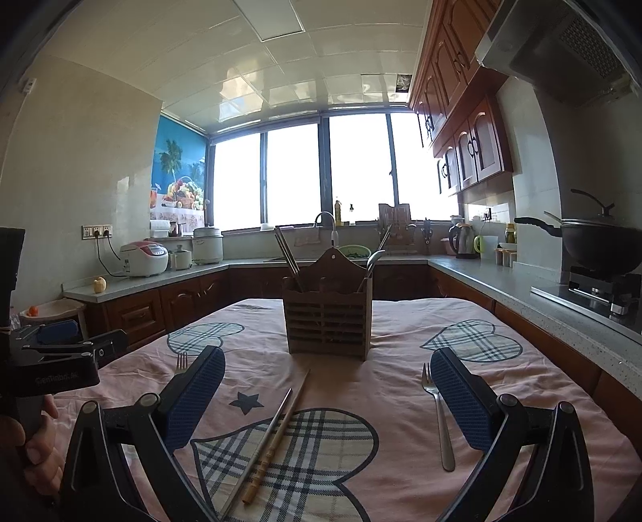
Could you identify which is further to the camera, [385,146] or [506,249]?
[385,146]

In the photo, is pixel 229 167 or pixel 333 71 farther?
pixel 229 167

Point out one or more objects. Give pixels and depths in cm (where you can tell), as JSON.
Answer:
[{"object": "spoon", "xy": [372, 257]}, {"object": "grey kitchen counter", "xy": [482, 277]}, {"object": "slatted wooden utensil holder", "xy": [327, 325], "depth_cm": 38.9}]

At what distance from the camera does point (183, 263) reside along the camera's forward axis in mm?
1468

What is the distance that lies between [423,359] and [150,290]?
47.78 inches

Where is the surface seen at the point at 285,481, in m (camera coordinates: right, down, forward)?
(-0.035, 0.174, 0.152)

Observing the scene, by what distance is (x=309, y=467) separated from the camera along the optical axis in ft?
0.558

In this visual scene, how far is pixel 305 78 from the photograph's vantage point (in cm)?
151.3

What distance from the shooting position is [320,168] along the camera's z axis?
7.223 feet

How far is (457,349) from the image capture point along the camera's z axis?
36.6 centimetres

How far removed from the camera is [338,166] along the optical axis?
85.88 inches

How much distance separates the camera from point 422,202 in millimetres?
2105

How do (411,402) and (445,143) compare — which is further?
(445,143)

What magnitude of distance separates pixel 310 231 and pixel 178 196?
1.289 m

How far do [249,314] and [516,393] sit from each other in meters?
0.612

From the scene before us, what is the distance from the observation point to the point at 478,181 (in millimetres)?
1075

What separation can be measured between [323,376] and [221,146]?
2.783 metres

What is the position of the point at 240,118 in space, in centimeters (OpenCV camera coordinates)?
(-87.7, -161.3, 206.7)
